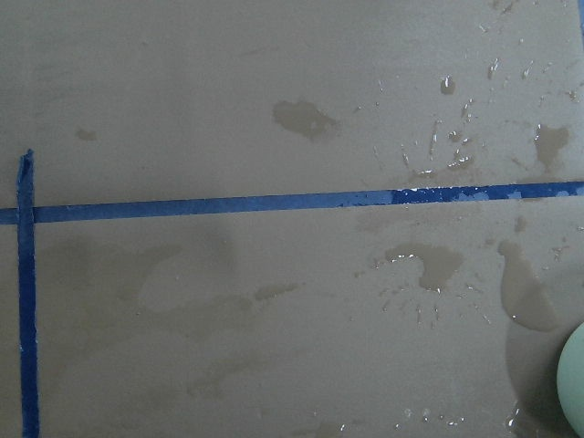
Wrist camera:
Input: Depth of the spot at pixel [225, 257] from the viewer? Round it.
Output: 27 cm, roughly.
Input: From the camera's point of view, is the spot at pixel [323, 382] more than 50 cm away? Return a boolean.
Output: false
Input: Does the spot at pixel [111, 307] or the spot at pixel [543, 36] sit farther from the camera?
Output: The spot at pixel [543, 36] is deeper.
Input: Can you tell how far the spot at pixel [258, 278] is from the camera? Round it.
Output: Its depth is about 28 cm.
